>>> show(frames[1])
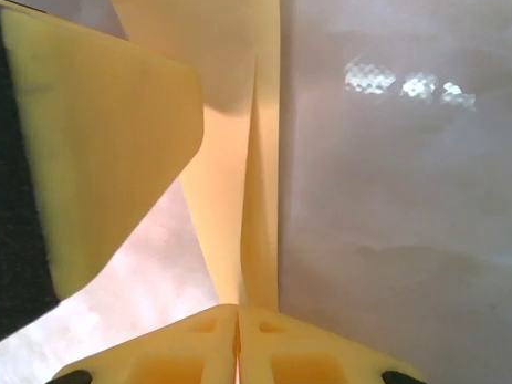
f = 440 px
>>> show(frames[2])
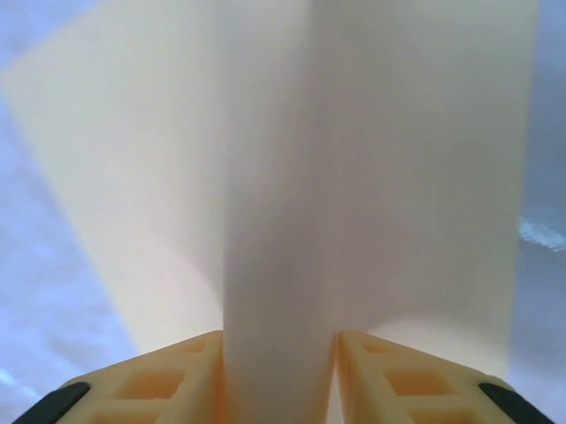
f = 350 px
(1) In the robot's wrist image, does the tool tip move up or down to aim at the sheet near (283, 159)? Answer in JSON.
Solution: {"result": "up"}
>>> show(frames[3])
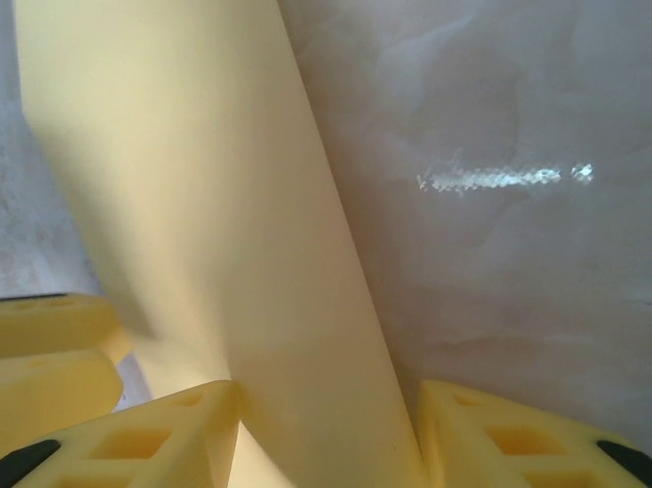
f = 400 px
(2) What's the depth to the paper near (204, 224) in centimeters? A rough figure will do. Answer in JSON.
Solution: {"result_cm": 10}
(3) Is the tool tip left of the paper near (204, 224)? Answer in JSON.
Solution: {"result": false}
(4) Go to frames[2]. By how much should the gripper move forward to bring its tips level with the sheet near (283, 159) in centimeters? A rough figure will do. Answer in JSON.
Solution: {"result_cm": 3}
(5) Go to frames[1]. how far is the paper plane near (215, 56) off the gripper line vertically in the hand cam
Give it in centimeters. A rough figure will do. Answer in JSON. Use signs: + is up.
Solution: {"up_cm": 5}
